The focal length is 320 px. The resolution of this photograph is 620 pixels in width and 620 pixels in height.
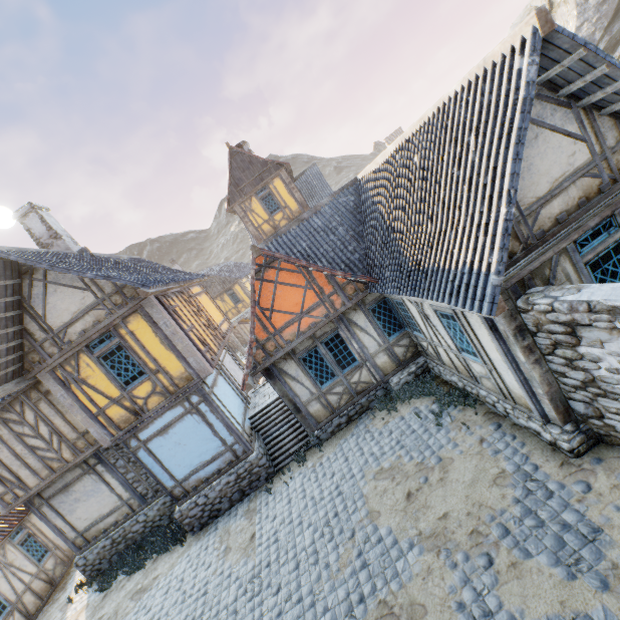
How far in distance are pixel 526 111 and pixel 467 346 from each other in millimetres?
4492

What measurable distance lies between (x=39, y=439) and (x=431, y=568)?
12055 millimetres

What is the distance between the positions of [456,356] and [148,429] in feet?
30.5

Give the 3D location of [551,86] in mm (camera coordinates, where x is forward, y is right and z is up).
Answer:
(5118, 3799, 3519)

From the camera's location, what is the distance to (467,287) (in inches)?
202

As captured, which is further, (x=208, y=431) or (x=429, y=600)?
(x=208, y=431)

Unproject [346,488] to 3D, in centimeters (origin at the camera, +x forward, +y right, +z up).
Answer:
(827, 94, -459)

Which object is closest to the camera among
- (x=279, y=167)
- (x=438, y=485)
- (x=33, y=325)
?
(x=438, y=485)

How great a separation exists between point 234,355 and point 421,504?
1187 centimetres

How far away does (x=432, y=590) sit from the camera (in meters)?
5.26

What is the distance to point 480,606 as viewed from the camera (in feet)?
15.6

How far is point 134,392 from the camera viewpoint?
389 inches

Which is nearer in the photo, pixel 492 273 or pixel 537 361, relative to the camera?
pixel 492 273

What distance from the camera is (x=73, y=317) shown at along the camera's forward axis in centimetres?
924

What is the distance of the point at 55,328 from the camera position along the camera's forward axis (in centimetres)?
925

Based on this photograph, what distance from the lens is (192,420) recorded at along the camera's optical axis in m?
10.2

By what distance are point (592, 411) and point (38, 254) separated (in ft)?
43.9

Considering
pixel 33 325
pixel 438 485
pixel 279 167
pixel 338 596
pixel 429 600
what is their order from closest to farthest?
pixel 429 600 → pixel 338 596 → pixel 438 485 → pixel 33 325 → pixel 279 167

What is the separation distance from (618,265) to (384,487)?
640 cm

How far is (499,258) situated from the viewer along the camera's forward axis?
4.52 m

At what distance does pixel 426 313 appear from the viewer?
802 centimetres

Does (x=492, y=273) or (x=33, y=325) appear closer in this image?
(x=492, y=273)

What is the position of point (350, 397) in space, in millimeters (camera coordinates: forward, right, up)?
(10667, 1344, -2910)
